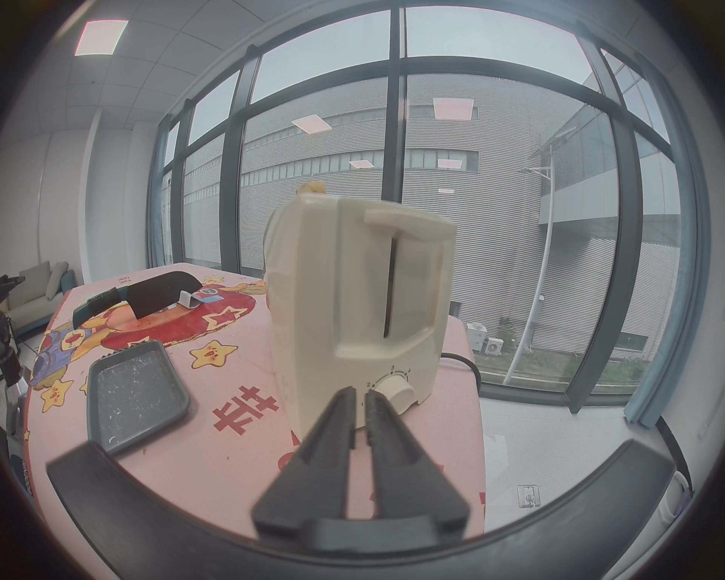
line length pixel (230,138) to pixel (449,429) (mm)	2235
line length pixel (503,184) to pixel (238,148) (mm)	2082
line length pixel (386,165) to pixel (454,182) (mm)	370
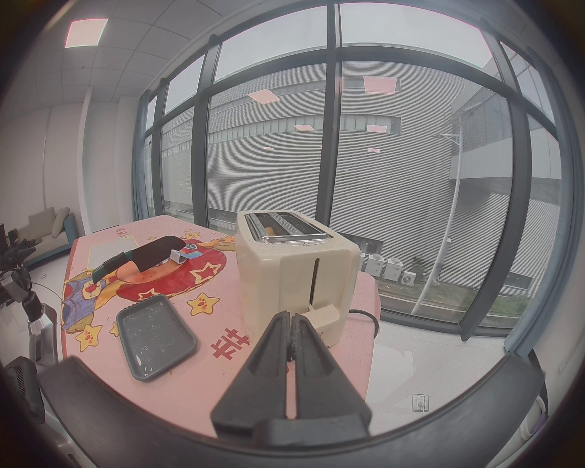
line length pixel (309,285) to pixel (323,322) (mm)	42
line length pixel (266,268) to pixel (285,278) (mm)	20
line length pixel (398,355) to pixel (413,221) (mm)	944
